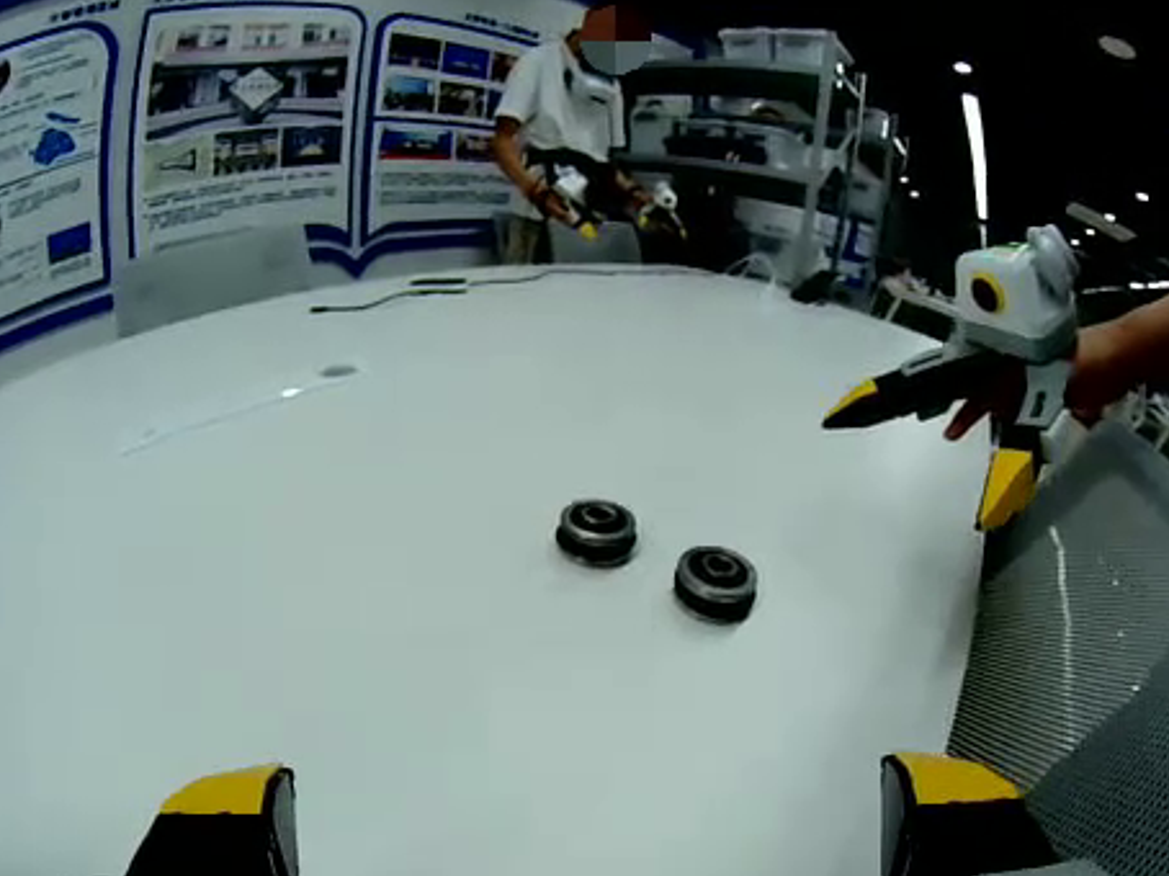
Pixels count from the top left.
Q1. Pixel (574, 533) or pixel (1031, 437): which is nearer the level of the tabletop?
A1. pixel (574, 533)

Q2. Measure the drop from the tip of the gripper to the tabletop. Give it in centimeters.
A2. 6.9 cm

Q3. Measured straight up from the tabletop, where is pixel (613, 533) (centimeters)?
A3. 1.8 cm

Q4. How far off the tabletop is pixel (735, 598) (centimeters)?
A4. 1.6 cm

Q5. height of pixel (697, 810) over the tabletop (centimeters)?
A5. 0.0 cm

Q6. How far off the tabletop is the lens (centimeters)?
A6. 18.0 cm

